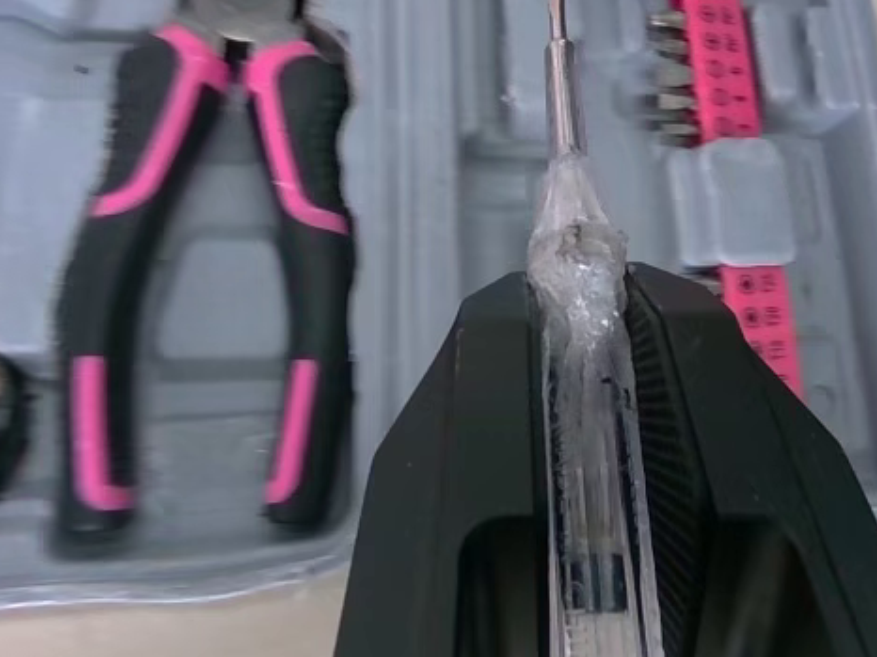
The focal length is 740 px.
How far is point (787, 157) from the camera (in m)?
0.194
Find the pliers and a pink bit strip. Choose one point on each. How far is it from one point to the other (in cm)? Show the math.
Pliers: at (234, 27), depth: about 16.8 cm
Pink bit strip: at (200, 70), depth: about 15.9 cm
Offset across the image: about 1.3 cm
Depth offset = 16.8 - 15.9 = 0.9 cm
Straight-line distance = sqrt(offset across the image^2 + depth offset^2) = sqrt(1.3^2 + 0.9^2) = 1.6 cm
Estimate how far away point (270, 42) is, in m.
0.168
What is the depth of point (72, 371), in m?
0.140
